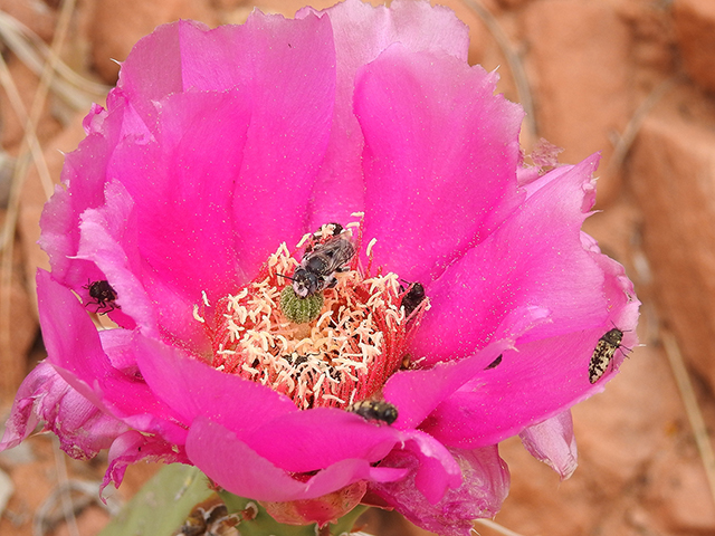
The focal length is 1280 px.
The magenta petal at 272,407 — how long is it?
The maximum extent of the magenta petal at 272,407 is roughly 0.032m.
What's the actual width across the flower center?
The span of the flower center from edge to edge is 0.033m.
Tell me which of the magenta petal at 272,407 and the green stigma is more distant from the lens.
Of the magenta petal at 272,407 and the green stigma, the one farther from the camera is the green stigma.
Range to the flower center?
Relative to the camera, the flower center sits at a depth of 0.204m.
